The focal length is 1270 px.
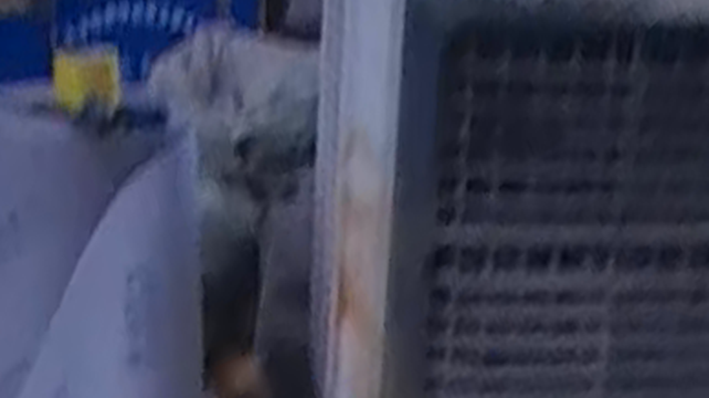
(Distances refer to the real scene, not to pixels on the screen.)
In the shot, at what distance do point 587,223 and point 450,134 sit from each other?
0.792 feet

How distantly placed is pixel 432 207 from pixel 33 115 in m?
0.54

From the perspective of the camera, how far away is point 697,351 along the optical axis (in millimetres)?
1754

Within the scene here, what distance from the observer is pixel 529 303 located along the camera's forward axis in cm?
168.9

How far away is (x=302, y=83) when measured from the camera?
223.8 centimetres

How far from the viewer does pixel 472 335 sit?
1699mm

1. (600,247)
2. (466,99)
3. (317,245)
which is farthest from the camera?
(317,245)

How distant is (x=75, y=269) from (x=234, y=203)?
556mm

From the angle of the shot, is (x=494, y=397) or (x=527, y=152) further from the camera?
(x=494, y=397)

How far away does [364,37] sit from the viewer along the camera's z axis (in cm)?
169.6

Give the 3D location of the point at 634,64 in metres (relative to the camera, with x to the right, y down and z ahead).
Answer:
(0.343, -0.164, 1.562)

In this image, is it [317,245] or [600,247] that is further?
[317,245]

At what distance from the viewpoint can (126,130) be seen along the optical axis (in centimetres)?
159.0

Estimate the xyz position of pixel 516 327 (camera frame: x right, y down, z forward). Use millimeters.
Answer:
(217, 173, 1705)

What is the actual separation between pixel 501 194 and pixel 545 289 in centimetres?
16.5

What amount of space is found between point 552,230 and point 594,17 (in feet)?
0.96

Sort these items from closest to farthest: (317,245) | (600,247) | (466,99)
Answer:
(466,99) < (600,247) < (317,245)

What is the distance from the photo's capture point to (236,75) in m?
2.52

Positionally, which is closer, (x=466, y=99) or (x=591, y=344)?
(x=466, y=99)

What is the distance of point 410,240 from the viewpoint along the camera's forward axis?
1667 millimetres

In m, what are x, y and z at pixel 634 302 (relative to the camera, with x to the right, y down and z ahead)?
(0.380, 0.140, 1.723)

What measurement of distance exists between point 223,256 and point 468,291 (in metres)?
0.84

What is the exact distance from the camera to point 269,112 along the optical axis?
2.30 m
